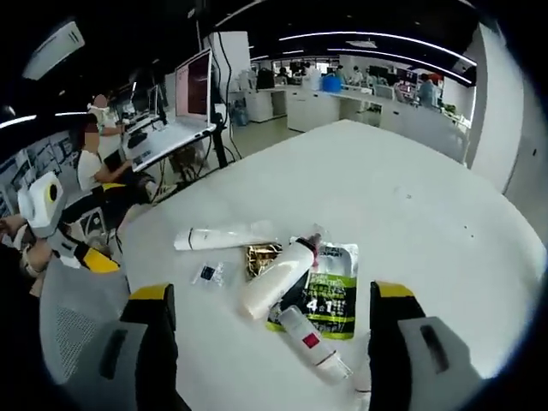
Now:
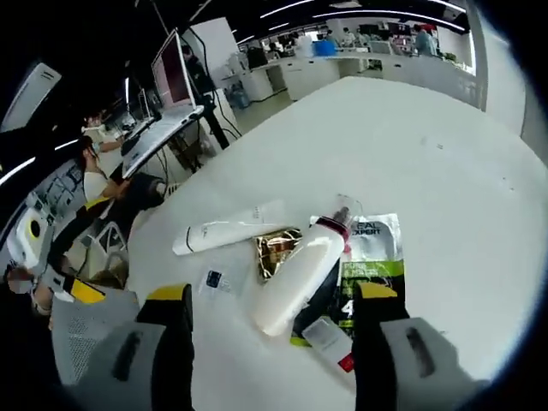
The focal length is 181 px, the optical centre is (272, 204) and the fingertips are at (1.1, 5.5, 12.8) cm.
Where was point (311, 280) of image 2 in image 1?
[287, 280]
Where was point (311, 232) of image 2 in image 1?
[289, 248]
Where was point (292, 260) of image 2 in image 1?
[273, 266]
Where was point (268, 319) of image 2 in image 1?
[253, 304]
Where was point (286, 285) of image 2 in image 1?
[269, 281]
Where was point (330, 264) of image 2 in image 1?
[301, 272]
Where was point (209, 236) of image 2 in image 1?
[209, 239]
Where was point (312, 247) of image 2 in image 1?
[289, 259]
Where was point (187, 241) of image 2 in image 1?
[189, 239]
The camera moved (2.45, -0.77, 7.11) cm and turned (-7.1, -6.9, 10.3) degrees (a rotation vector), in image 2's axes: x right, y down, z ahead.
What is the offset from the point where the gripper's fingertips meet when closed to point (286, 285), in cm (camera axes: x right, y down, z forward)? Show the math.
Match in image 1: (269, 281)
Lens distortion: small
Corrected for the turn = (269, 281) rotated by (7.1, 6.9, -10.3) degrees = (302, 254)
Disparity in y = 254 - 285 = -31 px
Pixels from centre = 254 - 204 = 50 px
Depth = (focal length * move down - pixels from centre * move ahead) / disparity = (181 * (-0.77) - 50 * 7.11) / (-31) = (-139.37 - 355.5) / (-31) = -494.87 / (-31) = 16.0 cm
Right of the camera ~ 1.3 cm
Down from the camera ~ 7.7 cm
Offset = (right, down, depth) - fingertips = (1.3, 7.7, 16.0) - (1.1, 5.5, 12.8) = (0.2, 2.2, 3.2) cm
Would closing now pinch that exact spot? no
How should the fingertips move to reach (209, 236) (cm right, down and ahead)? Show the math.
Match in image 1: (209, 239)
Lens distortion: small
Corrected for the turn = (209, 239) rotated by (7.1, 6.9, -10.3) degrees = (238, 224)
Disparity in x = 238 - 209 = 29 px
Pixels from centre = 238 - 272 = -34 px
Depth = (focal length * move right - pixels from centre * move ahead) / disparity = (181 * 2.45 - (-34) * 7.11) / 29 = (443.45 - (-241.74)) / 29 = 685.19 / 29 = 23.6 cm
Right of the camera ~ -8.7 cm
Down from the camera ~ 4.4 cm
Offset = (right, down, depth) - fingertips = (-8.7, 4.4, 23.6) - (1.1, 5.5, 12.8) = (-9.8, -1.1, 10.8) cm
Would closing now pinch that exact spot? no
